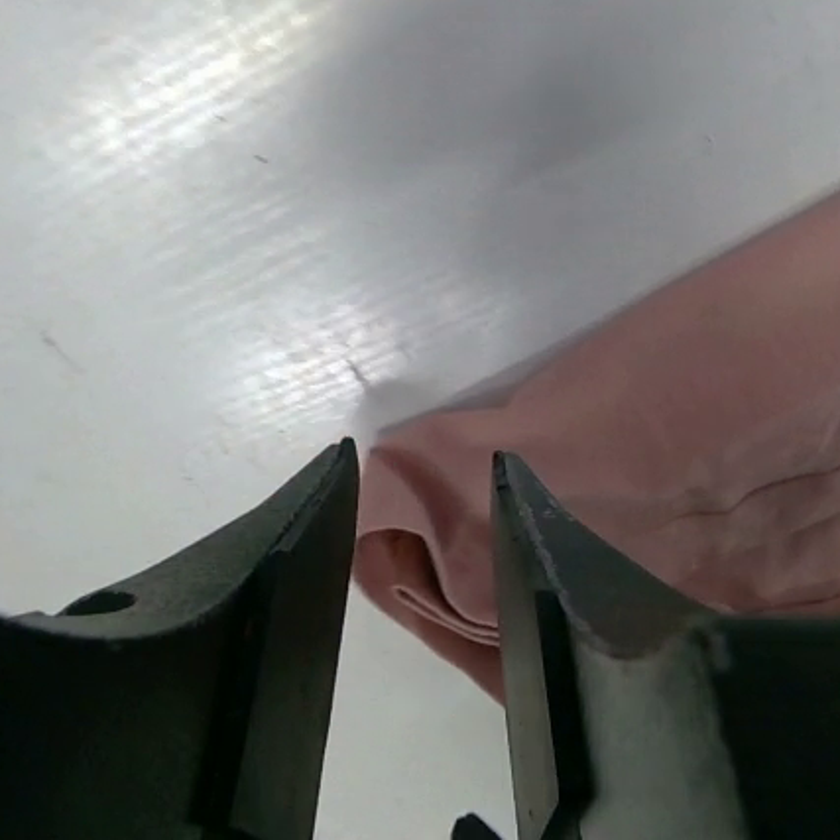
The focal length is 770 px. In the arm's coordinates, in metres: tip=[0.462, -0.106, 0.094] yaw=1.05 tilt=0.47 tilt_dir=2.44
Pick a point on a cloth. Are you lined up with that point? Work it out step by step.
Cloth: pixel (831, 425)
Spot straight below the gripper: (409, 322)
Error right in the image ≈ 0.132 m
Error up in the image ≈ -0.035 m
Image right, in the arm's axes = (cos(yaw), sin(yaw)) = (cos(1.05), sin(1.05)) = (0.498, 0.867)
Image up, in the arm's axes = (-sin(yaw), cos(yaw)) = (-0.867, 0.498)
Move = error right · image right + error up · image up = 0.132 · (0.498, 0.867) + (-0.035) · (-0.867, 0.498) = (0.096, 0.097) m
Goal = tip + move = (0.462, -0.106) + (0.096, 0.097) = (0.558, -0.009) m
Length of the move = √(0.096² + 0.097²) = 0.136 m
Lined up (within 0.02 m)? 0.136 ≥ 0.02, so no
